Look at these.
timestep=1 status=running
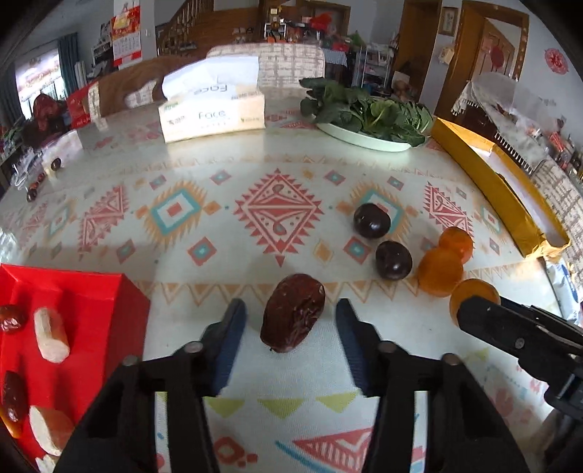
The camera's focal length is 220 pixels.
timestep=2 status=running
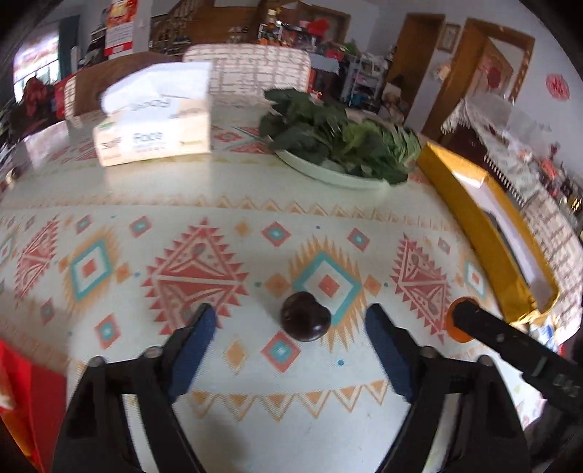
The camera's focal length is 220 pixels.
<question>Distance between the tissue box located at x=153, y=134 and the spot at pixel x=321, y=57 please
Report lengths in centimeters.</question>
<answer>264</answer>
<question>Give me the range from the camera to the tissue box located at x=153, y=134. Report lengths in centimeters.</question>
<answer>18</answer>
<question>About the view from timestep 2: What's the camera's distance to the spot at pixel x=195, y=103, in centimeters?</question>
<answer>19</answer>
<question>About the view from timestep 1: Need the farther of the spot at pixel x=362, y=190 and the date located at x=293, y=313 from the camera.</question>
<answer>spot at pixel x=362, y=190</answer>
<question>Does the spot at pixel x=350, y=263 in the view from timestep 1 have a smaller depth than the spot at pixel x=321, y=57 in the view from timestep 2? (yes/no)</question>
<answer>yes</answer>
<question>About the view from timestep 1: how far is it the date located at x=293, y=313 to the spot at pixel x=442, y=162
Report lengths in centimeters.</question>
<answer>34</answer>
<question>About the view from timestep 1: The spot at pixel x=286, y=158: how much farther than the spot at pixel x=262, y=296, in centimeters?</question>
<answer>10</answer>
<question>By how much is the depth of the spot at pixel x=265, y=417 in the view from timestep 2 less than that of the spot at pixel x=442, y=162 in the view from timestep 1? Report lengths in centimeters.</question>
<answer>19</answer>
